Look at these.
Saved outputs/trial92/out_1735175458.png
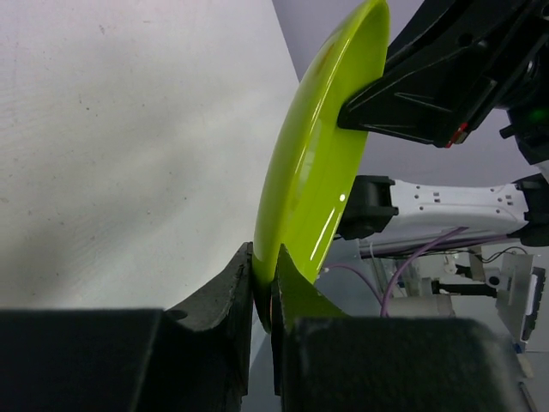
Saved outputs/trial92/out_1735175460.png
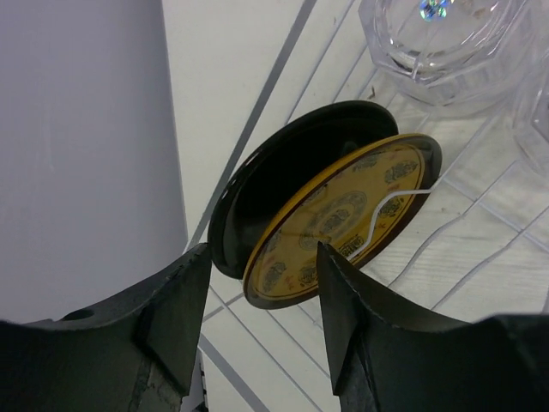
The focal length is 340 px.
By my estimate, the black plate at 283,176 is one hundred eighty millimetres from the camera.
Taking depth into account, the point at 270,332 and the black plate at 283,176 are two hundred forty-four millimetres apart.
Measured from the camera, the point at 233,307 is three hundred ninety-three millimetres away.
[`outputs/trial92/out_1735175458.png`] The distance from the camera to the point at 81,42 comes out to two hundred sixty millimetres.
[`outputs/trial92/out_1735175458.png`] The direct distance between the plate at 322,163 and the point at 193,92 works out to two hundred forty millimetres.
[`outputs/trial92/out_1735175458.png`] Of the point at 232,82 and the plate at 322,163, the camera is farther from the point at 232,82.
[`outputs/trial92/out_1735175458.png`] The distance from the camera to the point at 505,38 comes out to one hundred eighty-six millimetres.
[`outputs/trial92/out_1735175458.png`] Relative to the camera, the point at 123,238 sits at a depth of two hundred sixty-four millimetres.
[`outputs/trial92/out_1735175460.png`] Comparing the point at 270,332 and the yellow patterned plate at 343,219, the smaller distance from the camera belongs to the yellow patterned plate at 343,219.
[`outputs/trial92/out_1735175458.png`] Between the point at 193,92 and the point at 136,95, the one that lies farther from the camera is the point at 193,92.
